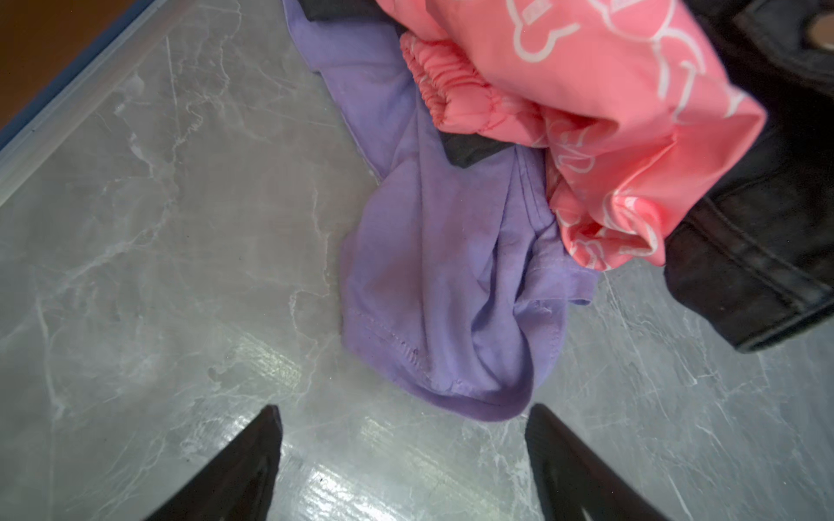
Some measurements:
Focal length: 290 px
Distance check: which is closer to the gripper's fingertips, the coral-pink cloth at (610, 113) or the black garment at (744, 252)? The coral-pink cloth.
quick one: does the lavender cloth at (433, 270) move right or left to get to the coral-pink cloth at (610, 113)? Right.
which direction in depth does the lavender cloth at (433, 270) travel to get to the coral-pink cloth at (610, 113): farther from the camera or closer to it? Closer.
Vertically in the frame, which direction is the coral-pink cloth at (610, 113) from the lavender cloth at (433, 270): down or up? Up.
